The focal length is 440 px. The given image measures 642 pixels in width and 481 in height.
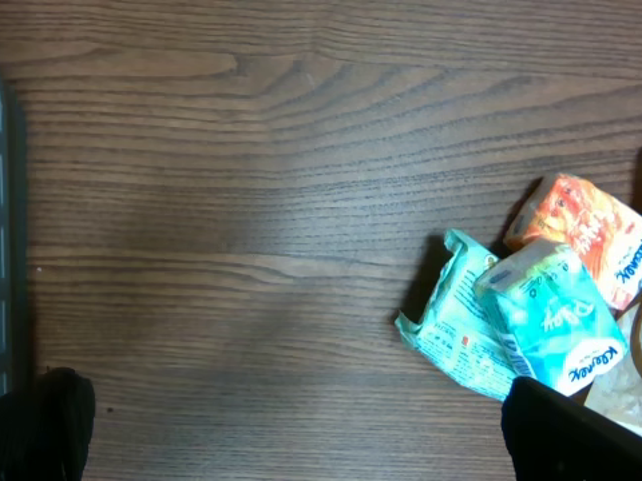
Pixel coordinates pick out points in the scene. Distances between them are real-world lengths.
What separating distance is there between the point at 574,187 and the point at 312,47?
0.581ft

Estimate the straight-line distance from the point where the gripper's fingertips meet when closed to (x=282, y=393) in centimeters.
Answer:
18.4

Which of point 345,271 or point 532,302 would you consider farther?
point 345,271

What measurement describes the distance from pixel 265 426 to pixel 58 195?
190mm

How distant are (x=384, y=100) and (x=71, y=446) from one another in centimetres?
24.5

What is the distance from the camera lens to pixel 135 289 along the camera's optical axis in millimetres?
258

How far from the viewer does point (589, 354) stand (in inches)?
9.19

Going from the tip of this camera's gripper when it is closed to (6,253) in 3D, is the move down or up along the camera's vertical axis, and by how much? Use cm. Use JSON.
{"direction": "up", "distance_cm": 2.8}

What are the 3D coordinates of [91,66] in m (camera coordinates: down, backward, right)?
(-0.106, -0.255, -0.140)

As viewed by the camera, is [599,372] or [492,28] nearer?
[599,372]

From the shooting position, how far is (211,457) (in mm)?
263

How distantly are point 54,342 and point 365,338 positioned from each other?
19.1cm

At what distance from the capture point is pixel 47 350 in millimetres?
252

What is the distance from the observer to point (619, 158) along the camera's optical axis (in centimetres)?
29.0

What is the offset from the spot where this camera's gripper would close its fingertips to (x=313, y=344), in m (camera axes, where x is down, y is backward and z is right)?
(0.030, -0.175, 0.002)

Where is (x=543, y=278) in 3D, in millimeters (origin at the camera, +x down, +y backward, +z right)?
(19, -226, 112)

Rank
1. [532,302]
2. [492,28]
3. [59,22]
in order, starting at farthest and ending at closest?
[492,28] > [59,22] > [532,302]

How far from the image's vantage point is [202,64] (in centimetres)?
26.2

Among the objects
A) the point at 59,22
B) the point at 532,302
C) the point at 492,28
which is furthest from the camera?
the point at 492,28

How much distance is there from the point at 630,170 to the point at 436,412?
20.0 cm

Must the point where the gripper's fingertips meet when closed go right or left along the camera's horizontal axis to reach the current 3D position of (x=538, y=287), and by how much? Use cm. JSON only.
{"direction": "right", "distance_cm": 11.7}

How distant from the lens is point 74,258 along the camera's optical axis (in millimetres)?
254

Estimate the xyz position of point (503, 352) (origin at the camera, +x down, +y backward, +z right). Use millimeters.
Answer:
(62, -245, 100)

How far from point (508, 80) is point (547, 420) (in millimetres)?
253

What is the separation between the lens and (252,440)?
0.871ft

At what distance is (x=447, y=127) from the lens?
27.8cm
